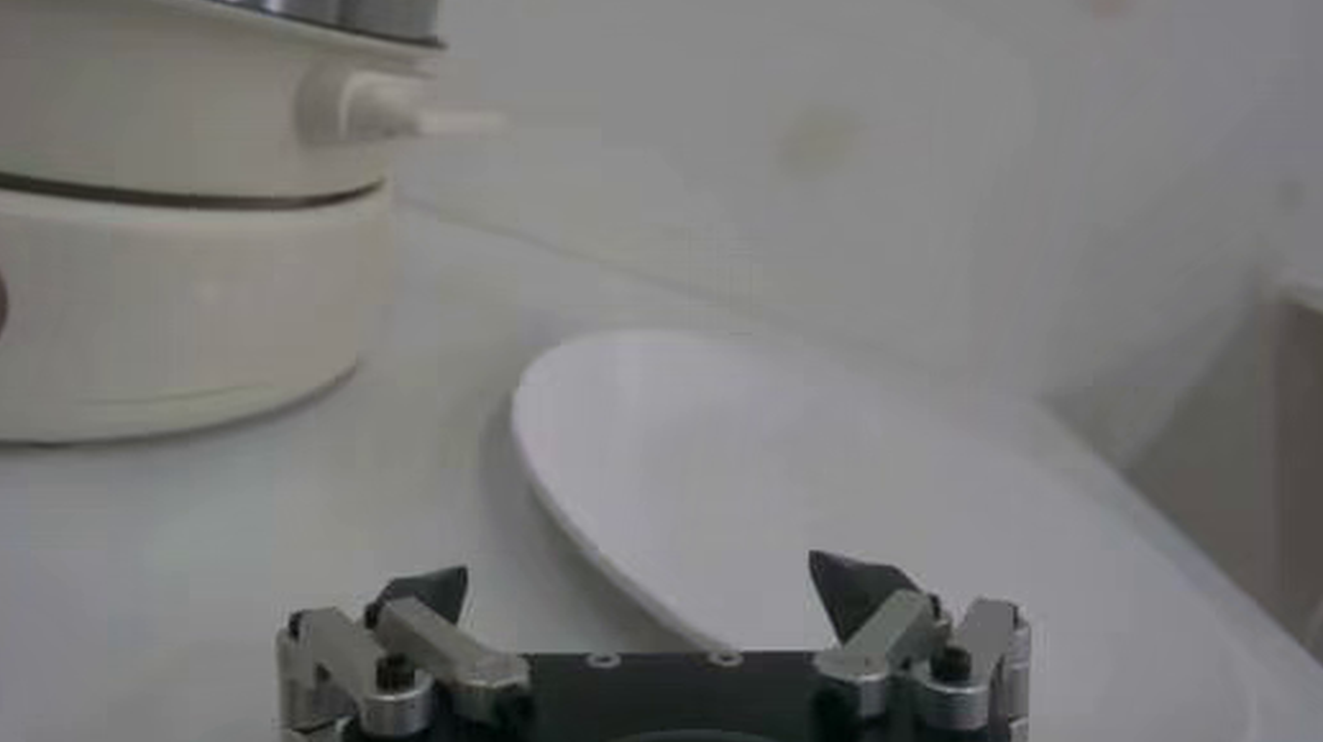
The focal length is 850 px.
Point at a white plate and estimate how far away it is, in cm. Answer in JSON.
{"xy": [720, 456], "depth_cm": 41.2}
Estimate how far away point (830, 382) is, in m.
0.505
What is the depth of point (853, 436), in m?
0.473
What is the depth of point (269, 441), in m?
0.322
